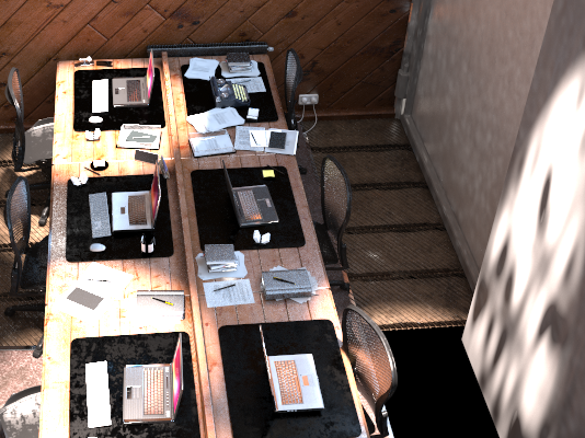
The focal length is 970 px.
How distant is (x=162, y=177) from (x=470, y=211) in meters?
2.30

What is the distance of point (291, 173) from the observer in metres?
6.89

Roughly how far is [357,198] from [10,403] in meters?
3.44

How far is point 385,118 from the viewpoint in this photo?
8.77 m

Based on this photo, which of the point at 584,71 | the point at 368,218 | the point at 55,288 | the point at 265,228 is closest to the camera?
the point at 584,71

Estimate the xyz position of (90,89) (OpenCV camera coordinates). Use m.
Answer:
(-1.58, -1.02, 7.50)

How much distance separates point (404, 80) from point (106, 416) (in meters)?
4.43

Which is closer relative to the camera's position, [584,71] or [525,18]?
[584,71]

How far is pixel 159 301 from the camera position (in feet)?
19.0

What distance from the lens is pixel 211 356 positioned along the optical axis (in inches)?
219

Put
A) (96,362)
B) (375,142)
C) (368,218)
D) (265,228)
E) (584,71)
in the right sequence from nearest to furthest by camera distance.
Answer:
(584,71)
(96,362)
(265,228)
(368,218)
(375,142)

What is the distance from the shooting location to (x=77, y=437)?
5062mm

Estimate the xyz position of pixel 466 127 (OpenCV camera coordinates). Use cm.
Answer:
(128, -68, 729)

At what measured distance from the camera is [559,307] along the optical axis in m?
5.14

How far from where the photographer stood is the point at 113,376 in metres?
5.39

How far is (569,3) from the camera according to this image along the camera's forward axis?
4824 mm

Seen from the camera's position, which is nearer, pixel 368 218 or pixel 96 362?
pixel 96 362

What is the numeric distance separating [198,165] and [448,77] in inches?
84.1

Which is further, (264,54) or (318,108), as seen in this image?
(318,108)

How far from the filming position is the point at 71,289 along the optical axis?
231 inches

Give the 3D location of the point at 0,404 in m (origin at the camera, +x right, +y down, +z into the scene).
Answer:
(-1.85, 1.18, 6.07)

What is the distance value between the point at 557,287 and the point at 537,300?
271 millimetres

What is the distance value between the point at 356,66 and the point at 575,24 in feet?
12.4
